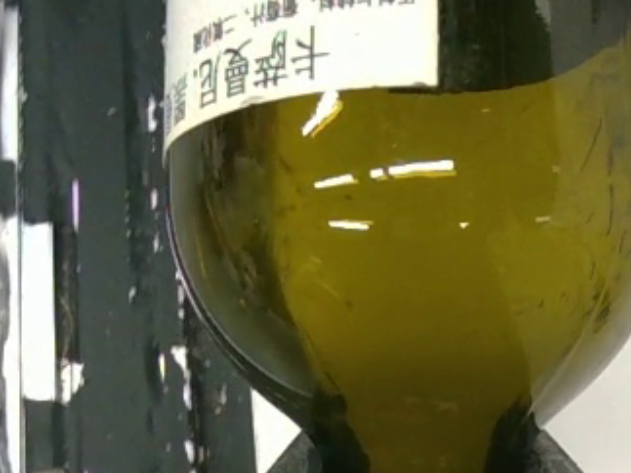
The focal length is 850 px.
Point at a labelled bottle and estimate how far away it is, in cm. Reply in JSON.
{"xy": [420, 67], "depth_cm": 9.4}
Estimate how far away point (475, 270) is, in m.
0.10
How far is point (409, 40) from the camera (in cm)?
9.4
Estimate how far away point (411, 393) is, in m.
0.11
